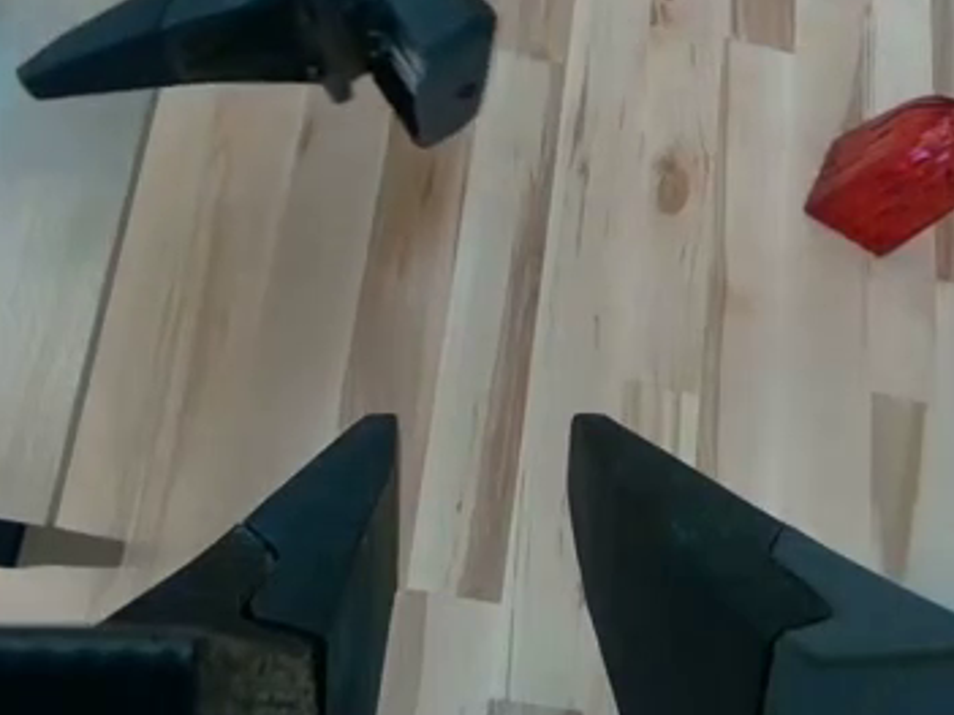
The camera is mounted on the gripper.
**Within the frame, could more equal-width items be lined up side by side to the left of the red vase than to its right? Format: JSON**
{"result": "yes"}

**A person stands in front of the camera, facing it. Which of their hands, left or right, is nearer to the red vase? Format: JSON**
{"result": "left"}

